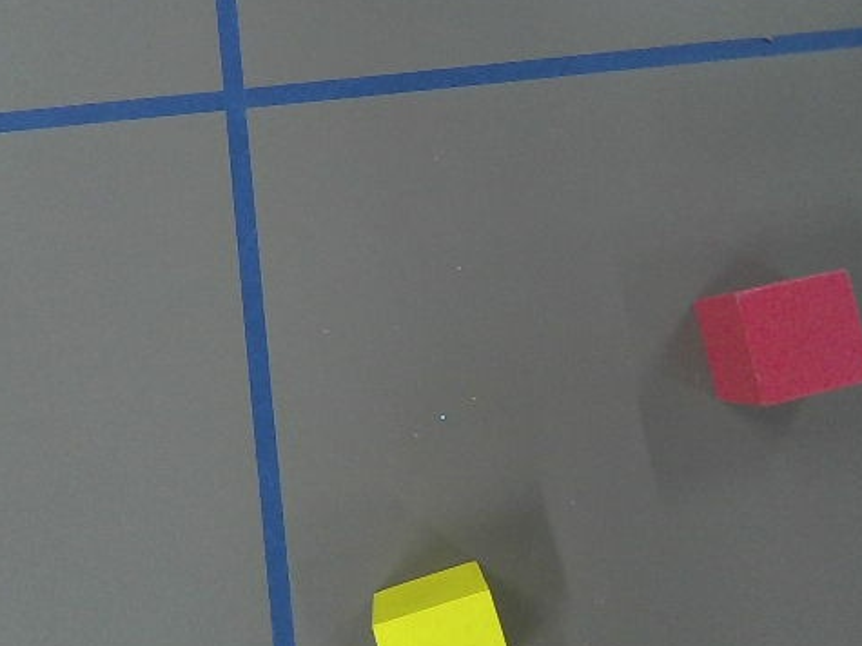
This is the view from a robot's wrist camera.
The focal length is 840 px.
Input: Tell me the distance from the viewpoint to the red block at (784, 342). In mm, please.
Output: 359
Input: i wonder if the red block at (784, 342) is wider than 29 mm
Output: yes
